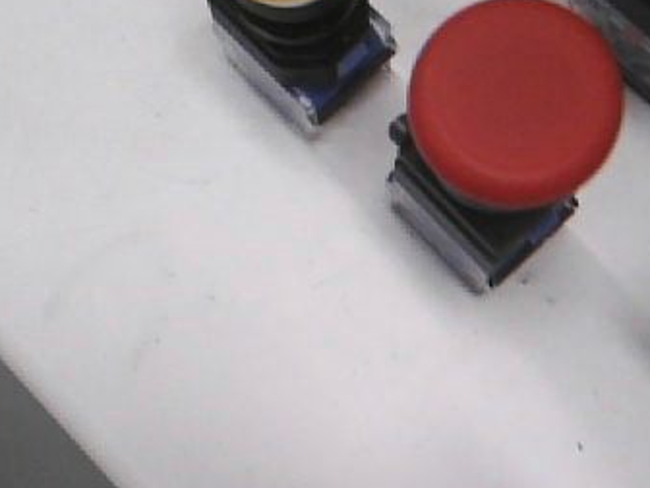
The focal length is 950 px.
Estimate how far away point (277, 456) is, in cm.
23.1
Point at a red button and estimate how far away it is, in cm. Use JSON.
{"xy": [515, 84], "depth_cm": 16.9}
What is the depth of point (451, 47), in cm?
17.1
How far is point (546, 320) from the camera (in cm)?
23.6
